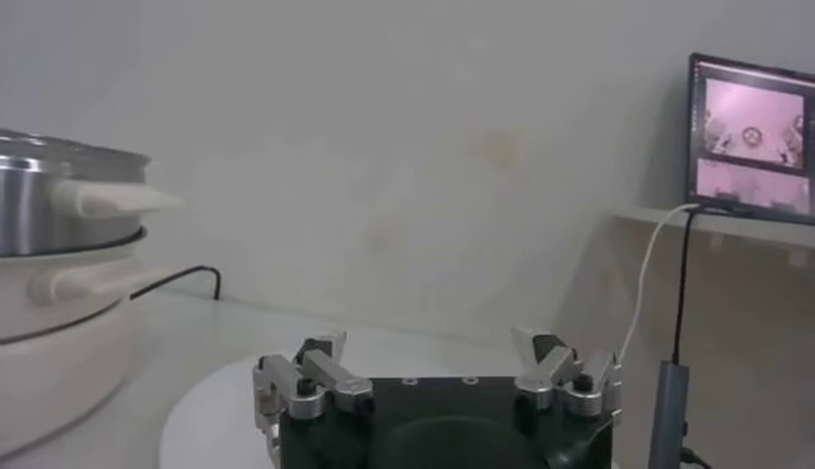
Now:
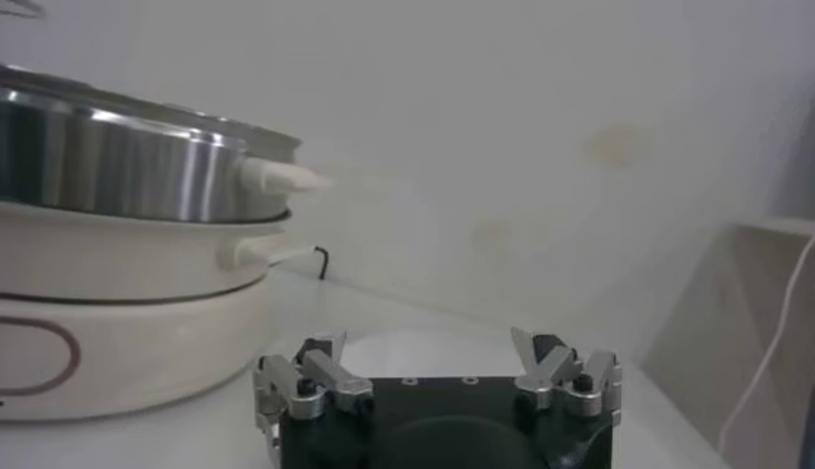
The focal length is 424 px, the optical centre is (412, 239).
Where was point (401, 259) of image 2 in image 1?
[298, 271]
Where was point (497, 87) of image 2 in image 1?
[380, 94]
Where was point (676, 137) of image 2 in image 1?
[550, 136]
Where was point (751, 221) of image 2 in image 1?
[618, 211]
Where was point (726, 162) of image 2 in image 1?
[595, 158]
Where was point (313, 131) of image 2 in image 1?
[193, 145]
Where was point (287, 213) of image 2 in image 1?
[139, 235]
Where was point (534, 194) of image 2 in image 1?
[424, 197]
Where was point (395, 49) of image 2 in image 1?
[274, 57]
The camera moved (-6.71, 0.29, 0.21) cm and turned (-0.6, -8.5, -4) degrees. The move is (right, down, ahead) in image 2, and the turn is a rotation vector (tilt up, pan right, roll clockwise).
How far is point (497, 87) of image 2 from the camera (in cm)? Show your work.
In image 1: (380, 94)
Lens distortion: small
Corrected for the turn = (380, 94) rotated by (0.6, 8.5, 4) degrees = (453, 89)
Shift in x = 453 − 497 = -44 px
Pixels from centre = 453 − 412 = 41 px
Depth = (focal length × move right − pixels from centre × move ahead) / shift = (424 × (-6.71) − 41 × 0.21) / (-44) = (-2845.04 − 8.61) / (-44) = -2853.65 / (-44) = 64.9 cm
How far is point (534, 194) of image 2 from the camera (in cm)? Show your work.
In image 1: (424, 197)
Lens distortion: small
Corrected for the turn = (424, 197) rotated by (0.6, 8.5, 4) degrees = (491, 195)
Shift in x = 491 − 534 = -43 px
Pixels from centre = 491 − 412 = 79 px
Depth = (focal length × move right − pixels from centre × move ahead) / shift = (424 × (-6.71) − 79 × 0.21) / (-43) = (-2845.04 − 16.59) / (-43) = -2861.63 / (-43) = 66.5 cm
